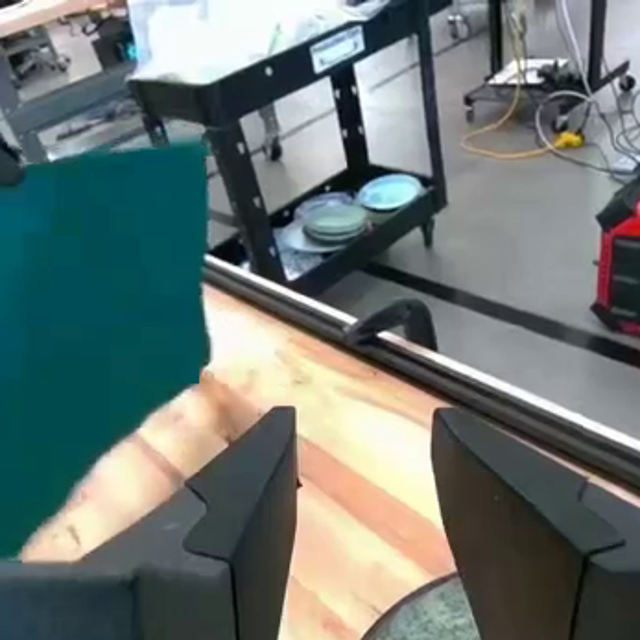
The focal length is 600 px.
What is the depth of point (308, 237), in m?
1.975
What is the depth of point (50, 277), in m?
0.355
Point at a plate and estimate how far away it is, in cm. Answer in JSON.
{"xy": [393, 190], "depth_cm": 208.0}
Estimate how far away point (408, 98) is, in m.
3.440
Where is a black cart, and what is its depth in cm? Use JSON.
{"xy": [209, 104], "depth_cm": 143.9}
